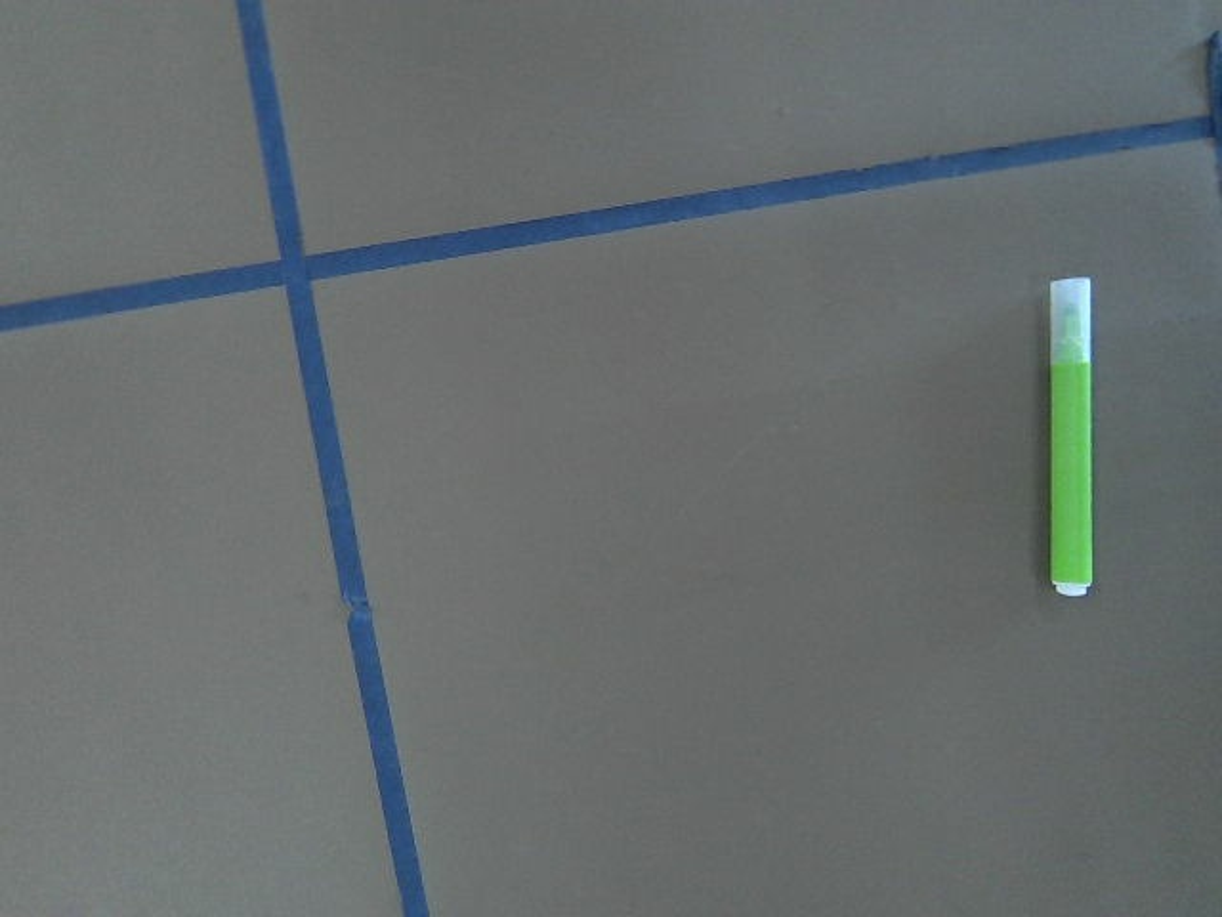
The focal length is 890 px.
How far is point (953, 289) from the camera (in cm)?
37.9
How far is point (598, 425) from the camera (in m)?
0.365
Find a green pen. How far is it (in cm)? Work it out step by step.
Pixel: (1070, 436)
Edges: (1071, 279), (1071, 597)
Apparent size = 597 - 279 = 318 px
Real size ≈ 13.5 cm
Depth = focal length × real size / apparent size = 890 × 13.5 / 318 = 37.8 cm
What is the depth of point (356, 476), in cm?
35.6
